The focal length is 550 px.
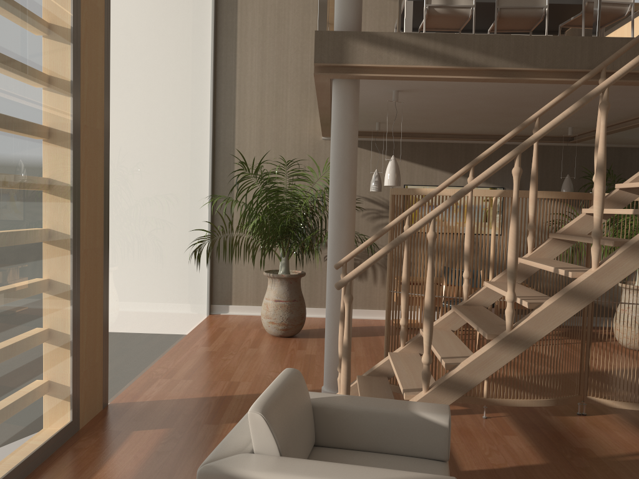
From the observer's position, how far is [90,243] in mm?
3666

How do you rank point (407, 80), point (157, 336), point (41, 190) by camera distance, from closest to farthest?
point (41, 190), point (407, 80), point (157, 336)

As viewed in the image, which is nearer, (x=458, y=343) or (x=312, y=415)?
(x=312, y=415)

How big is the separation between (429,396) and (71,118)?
2.63m

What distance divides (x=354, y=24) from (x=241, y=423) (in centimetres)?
288

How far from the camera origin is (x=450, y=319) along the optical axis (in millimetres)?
3776

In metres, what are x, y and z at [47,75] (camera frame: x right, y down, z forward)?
(-1.50, -0.91, 3.05)

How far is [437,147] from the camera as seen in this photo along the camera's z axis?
7.28 m

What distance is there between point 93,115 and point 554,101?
306 centimetres

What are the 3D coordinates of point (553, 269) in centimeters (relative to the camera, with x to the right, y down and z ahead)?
(132, 17, 312)

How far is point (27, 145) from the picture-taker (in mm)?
2874

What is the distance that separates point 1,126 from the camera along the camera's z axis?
2.65m

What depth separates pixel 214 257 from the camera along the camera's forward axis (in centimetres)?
743

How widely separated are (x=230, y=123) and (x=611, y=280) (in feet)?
18.1

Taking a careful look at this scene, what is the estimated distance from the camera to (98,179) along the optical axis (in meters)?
3.75

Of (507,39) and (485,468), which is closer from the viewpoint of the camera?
(485,468)

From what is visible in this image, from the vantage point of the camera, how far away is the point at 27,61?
2856 mm

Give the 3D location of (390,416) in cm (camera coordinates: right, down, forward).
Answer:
(32, 80, 250)

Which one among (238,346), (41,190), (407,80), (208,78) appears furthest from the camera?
(208,78)

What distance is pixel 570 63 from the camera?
12.4ft

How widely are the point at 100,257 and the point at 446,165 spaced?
483 centimetres

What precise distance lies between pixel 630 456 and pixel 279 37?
19.8ft

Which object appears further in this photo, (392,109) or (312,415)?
(392,109)
